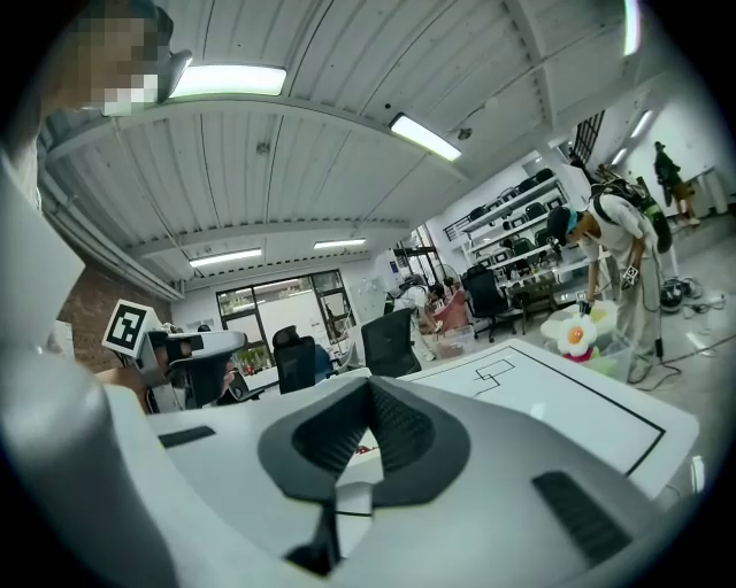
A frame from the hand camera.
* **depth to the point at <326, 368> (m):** 2.06
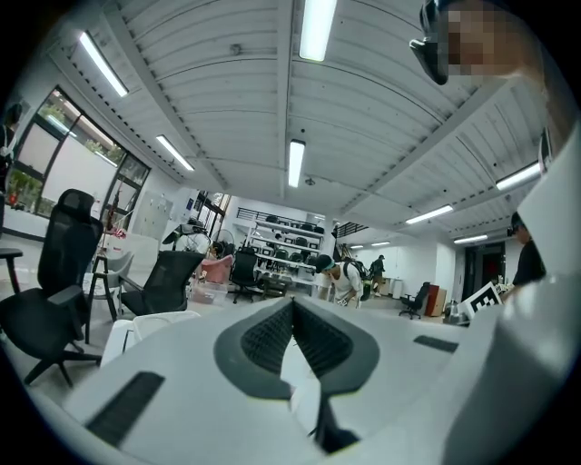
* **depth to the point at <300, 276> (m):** 3.44
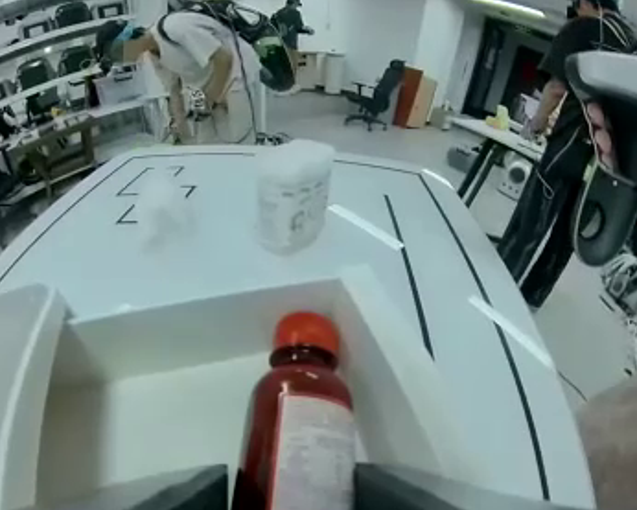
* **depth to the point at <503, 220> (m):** 2.52
